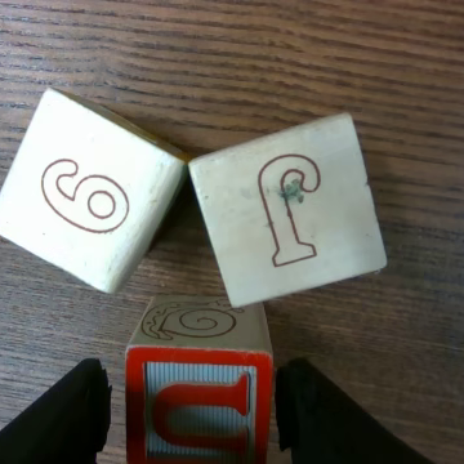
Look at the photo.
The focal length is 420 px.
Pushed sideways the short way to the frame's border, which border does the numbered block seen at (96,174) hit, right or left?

Left.

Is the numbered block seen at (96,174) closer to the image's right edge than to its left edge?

No.

